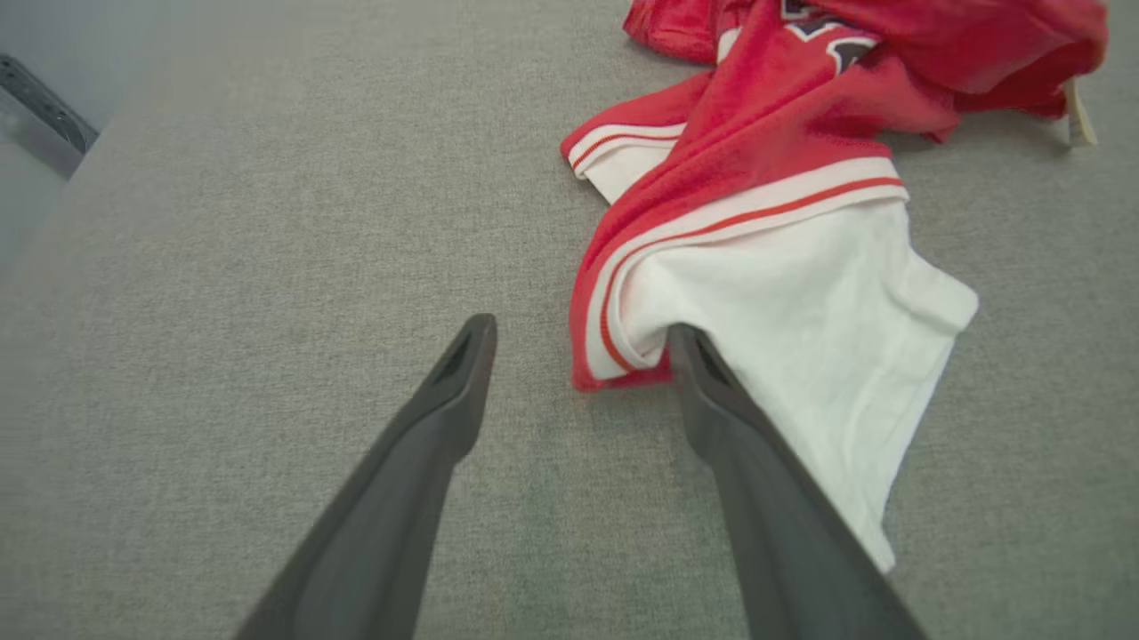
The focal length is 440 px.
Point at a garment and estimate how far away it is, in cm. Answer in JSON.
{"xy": [749, 247], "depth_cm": 13.5}
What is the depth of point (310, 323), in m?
0.177
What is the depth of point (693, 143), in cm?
14.6
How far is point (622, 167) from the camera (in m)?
0.185
